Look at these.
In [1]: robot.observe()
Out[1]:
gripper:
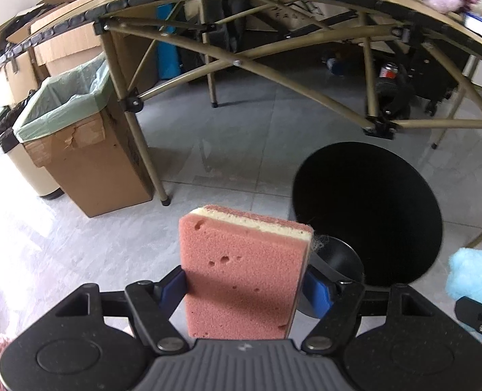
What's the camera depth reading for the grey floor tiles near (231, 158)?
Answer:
28.4 inches
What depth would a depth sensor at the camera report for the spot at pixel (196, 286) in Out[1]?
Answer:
5.2 inches
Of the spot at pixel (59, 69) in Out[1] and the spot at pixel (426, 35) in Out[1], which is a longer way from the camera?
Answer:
The spot at pixel (59, 69) in Out[1]
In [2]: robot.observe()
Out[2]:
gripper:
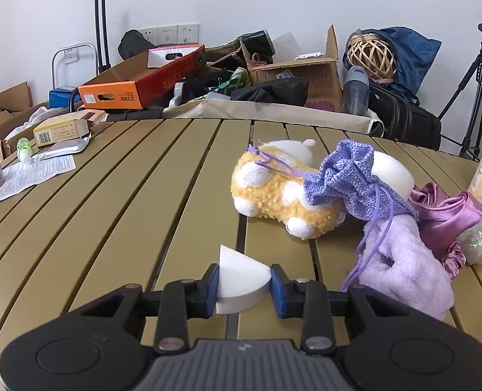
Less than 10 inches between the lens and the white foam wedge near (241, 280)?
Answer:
Yes
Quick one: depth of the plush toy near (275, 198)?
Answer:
7.9 inches
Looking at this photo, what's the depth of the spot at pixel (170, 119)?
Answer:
19.5 inches
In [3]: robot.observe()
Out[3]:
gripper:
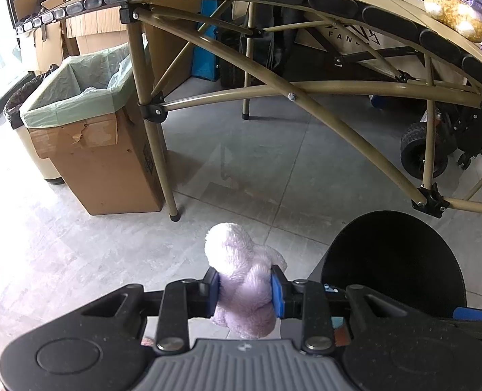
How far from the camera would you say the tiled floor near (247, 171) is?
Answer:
26.9 inches
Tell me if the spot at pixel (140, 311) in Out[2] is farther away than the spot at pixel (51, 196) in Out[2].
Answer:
No
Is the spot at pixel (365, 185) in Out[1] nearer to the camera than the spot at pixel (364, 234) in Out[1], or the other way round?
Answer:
The spot at pixel (365, 185) in Out[1]
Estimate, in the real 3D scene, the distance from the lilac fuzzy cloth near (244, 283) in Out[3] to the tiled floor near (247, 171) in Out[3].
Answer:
22.4 inches
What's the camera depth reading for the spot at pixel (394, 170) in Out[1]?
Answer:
13.5 inches
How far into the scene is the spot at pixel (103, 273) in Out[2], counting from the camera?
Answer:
6.7 inches
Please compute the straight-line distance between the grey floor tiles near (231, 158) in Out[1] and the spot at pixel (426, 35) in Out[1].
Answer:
23.3 inches
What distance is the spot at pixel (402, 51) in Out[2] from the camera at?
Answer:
25.7 inches
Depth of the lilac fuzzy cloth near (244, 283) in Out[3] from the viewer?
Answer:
5.0 inches
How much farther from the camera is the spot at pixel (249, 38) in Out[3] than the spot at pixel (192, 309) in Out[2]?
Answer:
18.9 inches
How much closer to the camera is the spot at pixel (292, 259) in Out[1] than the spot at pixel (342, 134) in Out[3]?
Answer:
5.0 inches
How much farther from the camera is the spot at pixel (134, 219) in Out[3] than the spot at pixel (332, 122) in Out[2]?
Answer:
3.6 inches
